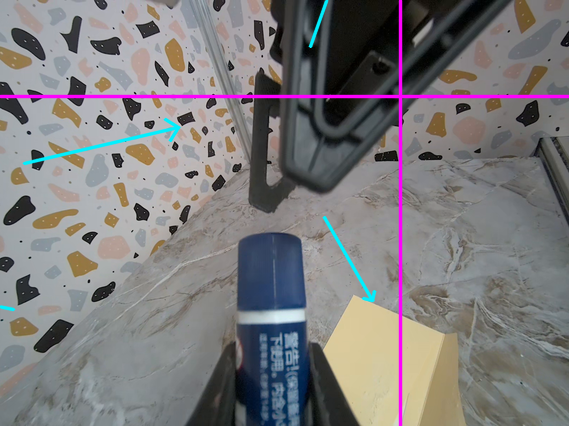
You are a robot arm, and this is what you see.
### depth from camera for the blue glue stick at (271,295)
3.0 inches

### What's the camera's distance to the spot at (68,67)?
16.9 inches

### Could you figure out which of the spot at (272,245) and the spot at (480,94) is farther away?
The spot at (480,94)

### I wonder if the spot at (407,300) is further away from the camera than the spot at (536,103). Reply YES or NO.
NO

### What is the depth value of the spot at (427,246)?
14.6 inches

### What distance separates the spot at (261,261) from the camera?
3.2 inches

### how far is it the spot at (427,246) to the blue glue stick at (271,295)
14.6 inches

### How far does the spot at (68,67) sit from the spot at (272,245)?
22.7 inches

